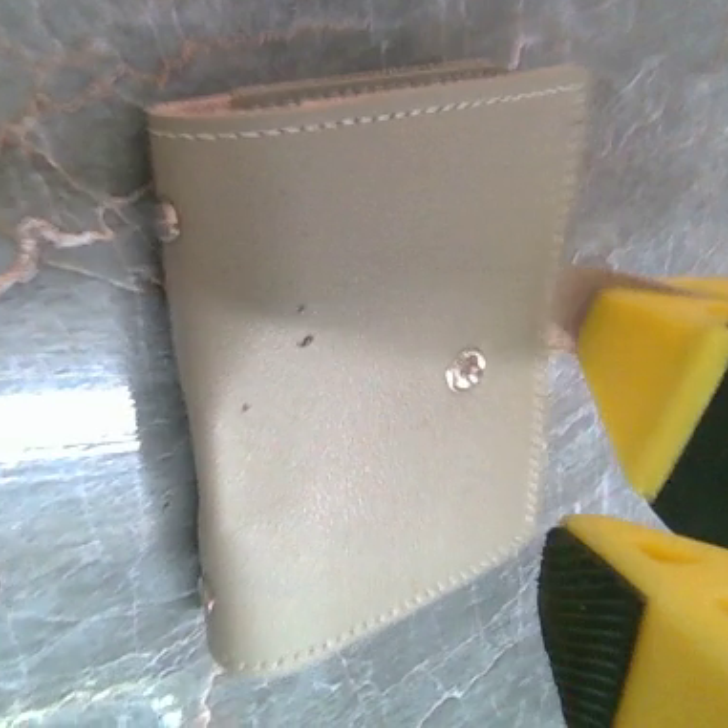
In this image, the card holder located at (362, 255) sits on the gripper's right.
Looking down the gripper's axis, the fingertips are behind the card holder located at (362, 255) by 3.9 cm.
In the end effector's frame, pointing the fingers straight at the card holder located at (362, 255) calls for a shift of 1.5 cm right and 2.3 cm up.
